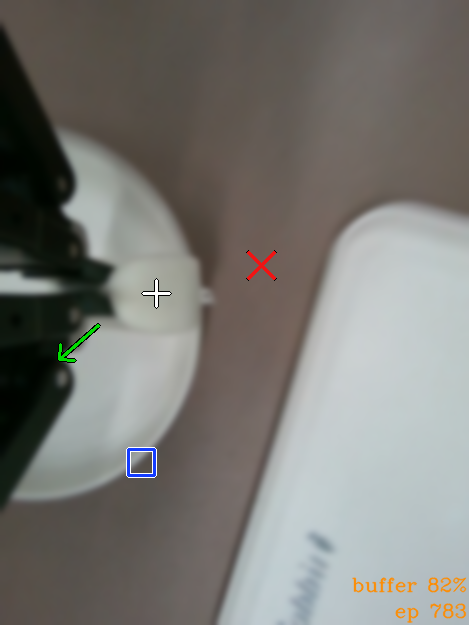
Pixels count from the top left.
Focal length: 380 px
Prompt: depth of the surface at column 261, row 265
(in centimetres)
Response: 21.1

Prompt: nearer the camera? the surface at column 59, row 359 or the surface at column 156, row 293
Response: surface at column 59, row 359

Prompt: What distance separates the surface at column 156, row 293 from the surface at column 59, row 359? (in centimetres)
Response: 4.3

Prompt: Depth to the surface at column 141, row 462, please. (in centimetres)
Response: 22.6

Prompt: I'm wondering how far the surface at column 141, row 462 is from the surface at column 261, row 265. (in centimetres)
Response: 13.6

